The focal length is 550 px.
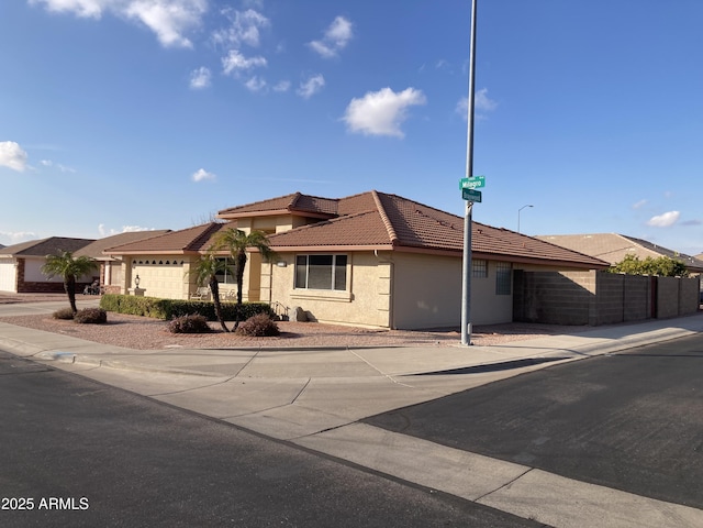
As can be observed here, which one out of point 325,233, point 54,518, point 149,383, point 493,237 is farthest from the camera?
point 493,237

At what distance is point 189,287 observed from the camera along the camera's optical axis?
2692 cm

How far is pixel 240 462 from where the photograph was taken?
5684 mm

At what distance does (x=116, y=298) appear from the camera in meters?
23.9

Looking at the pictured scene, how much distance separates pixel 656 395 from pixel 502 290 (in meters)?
12.8

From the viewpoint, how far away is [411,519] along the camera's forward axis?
441cm

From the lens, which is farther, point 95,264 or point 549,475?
point 95,264

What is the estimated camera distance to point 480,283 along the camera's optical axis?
20.5 metres

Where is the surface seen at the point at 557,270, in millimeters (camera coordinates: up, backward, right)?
(-283, -25594, 9645)

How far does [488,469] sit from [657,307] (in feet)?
83.5

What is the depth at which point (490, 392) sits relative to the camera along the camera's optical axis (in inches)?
369

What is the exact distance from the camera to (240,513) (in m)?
4.45

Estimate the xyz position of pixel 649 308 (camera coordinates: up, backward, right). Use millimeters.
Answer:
(-2160, -26531, 14478)

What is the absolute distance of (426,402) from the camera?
338 inches

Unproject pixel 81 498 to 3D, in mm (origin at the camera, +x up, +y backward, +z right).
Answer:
(-2005, -4672, -2305)

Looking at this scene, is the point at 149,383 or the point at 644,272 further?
the point at 644,272

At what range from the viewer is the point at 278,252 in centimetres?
2012

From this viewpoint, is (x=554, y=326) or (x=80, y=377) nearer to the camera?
(x=80, y=377)

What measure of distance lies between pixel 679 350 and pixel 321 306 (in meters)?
11.0

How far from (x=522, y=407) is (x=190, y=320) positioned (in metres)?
10.6

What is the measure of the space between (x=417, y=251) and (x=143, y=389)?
33.5ft

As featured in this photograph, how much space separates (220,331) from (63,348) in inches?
170

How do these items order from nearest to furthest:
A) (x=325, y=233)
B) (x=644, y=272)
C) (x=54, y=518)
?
(x=54, y=518) → (x=325, y=233) → (x=644, y=272)
